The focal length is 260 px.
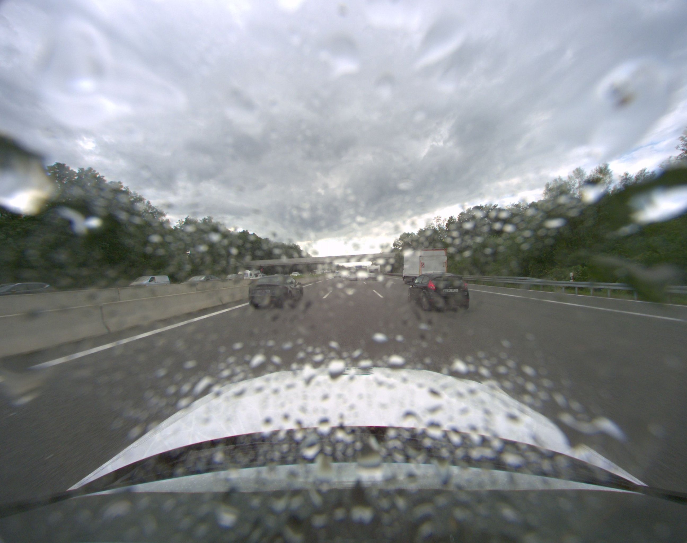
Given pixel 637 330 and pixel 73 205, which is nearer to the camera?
pixel 637 330

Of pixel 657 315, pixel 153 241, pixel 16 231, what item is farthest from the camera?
pixel 153 241

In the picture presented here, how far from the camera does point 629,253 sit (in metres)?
15.5

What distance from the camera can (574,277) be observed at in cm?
1628

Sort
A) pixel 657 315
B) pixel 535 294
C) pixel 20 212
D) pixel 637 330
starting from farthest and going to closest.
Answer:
1. pixel 20 212
2. pixel 535 294
3. pixel 657 315
4. pixel 637 330

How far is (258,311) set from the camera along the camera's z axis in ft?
31.0

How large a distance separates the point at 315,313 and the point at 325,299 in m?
4.57

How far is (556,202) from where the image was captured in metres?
22.0

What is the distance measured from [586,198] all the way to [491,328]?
20920 millimetres

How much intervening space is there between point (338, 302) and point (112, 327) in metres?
8.29

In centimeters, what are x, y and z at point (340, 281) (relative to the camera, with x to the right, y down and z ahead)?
(-112, 177, 3824)

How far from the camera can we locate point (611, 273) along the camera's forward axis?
16.7 meters

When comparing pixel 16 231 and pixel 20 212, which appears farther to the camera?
pixel 20 212

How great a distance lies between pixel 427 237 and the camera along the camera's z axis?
22.4 meters

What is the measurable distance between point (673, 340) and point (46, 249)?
183 feet

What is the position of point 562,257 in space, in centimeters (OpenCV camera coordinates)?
(1702, -97, 2045)

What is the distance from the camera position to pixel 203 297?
11489mm

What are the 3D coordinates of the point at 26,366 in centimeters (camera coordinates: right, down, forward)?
(-546, 161, 437)

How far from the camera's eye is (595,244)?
62.1 feet

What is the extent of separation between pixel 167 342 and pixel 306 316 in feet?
13.3

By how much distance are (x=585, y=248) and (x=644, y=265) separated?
9046 mm

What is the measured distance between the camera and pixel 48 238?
35101 millimetres

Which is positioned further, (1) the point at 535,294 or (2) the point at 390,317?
(1) the point at 535,294
